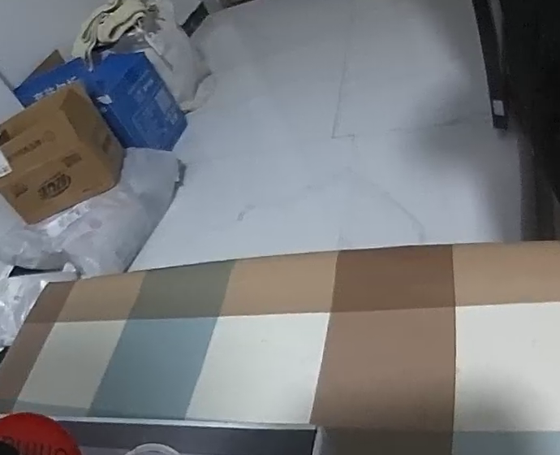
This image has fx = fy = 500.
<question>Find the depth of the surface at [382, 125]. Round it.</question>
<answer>roughly 45 inches</answer>
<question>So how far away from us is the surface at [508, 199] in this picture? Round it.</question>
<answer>roughly 34 inches</answer>
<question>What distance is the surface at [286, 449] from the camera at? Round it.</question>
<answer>roughly 6 inches</answer>
